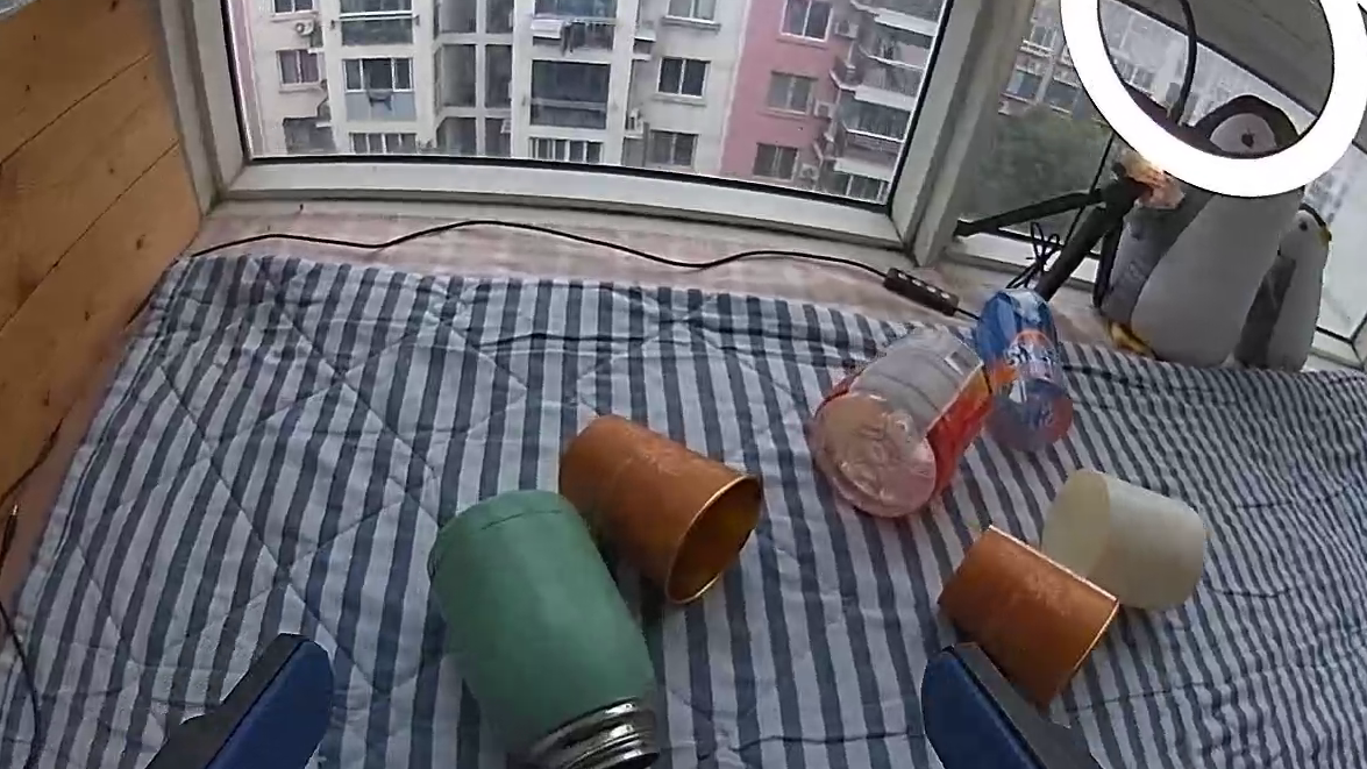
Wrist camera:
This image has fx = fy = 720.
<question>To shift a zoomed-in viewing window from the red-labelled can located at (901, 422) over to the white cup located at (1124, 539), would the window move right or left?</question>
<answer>right</answer>
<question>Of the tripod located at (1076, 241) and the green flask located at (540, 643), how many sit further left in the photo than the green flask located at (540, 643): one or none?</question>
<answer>none</answer>
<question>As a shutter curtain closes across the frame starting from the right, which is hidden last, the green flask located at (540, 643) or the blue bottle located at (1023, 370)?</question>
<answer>the green flask</answer>
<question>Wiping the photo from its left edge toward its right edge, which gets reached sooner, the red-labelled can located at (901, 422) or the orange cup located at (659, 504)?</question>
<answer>the orange cup</answer>
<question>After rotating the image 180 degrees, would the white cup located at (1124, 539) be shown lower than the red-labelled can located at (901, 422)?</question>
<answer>no</answer>
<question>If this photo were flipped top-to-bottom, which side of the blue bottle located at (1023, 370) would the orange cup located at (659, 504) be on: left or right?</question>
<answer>left</answer>
